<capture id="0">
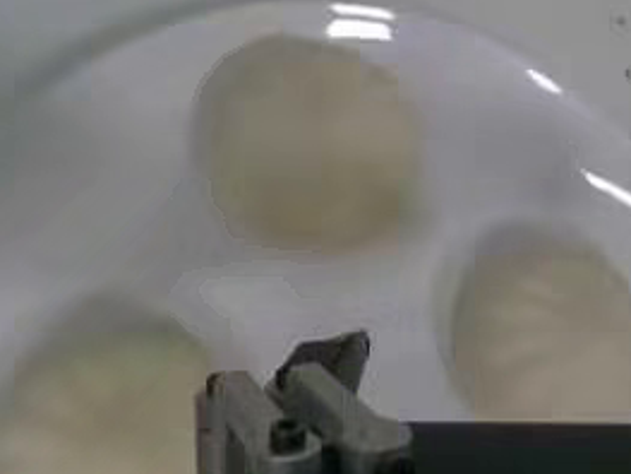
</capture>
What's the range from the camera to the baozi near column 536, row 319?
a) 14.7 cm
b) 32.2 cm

b

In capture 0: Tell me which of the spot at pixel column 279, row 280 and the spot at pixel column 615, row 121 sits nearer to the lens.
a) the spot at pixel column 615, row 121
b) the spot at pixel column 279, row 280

b

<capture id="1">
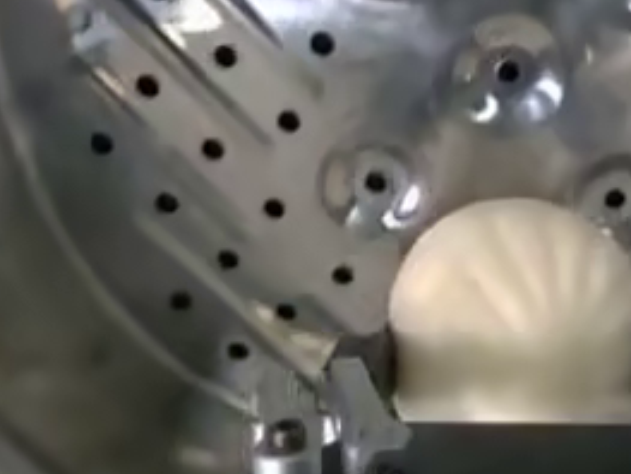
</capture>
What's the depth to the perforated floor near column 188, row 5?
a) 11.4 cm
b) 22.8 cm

b

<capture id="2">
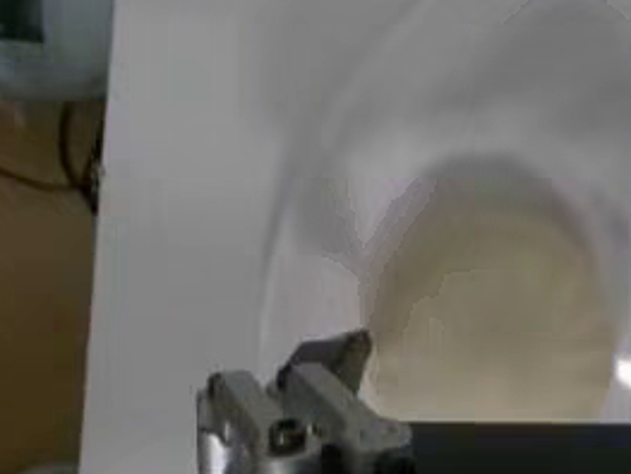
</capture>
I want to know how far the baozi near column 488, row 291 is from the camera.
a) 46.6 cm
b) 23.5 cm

b

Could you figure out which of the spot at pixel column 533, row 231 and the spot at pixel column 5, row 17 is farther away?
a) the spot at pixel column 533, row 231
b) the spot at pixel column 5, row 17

b

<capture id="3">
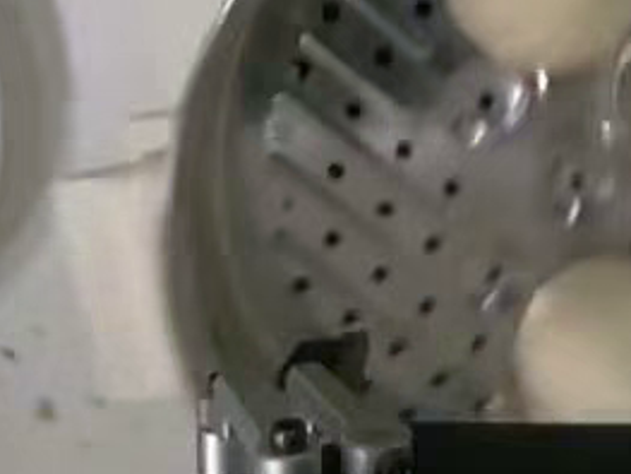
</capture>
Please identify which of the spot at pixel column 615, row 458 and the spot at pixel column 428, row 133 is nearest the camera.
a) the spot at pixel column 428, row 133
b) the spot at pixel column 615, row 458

b

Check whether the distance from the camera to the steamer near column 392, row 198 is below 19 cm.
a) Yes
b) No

b

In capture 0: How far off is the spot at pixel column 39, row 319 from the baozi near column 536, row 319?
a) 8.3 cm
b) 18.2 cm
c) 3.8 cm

b

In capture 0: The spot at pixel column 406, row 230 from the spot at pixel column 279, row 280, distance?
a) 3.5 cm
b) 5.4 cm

b

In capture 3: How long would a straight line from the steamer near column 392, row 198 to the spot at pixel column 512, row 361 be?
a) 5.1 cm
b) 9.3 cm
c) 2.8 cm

b

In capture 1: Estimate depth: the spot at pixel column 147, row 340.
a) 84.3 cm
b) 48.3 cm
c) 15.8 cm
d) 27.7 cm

d

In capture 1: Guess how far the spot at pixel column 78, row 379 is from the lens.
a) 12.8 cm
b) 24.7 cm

b

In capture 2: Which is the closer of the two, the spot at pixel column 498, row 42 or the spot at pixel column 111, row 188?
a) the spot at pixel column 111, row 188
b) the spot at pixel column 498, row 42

b

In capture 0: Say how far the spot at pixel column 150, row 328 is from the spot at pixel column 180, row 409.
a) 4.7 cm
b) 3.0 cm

b

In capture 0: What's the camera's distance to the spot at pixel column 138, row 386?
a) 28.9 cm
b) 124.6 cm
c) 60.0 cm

a

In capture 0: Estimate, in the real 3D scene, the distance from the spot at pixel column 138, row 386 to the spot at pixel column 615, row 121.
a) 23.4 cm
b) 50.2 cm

a

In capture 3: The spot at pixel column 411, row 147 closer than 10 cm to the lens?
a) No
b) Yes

a

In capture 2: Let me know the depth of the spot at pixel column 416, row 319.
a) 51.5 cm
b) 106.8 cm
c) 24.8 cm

c

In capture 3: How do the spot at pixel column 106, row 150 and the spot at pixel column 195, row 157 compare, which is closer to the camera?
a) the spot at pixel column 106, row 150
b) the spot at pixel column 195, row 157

b

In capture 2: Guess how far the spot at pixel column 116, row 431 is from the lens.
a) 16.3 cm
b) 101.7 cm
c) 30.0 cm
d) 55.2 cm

c

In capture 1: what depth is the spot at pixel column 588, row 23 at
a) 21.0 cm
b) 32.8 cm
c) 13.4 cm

a

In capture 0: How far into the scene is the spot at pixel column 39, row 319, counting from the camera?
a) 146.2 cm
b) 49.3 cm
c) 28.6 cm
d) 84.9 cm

c

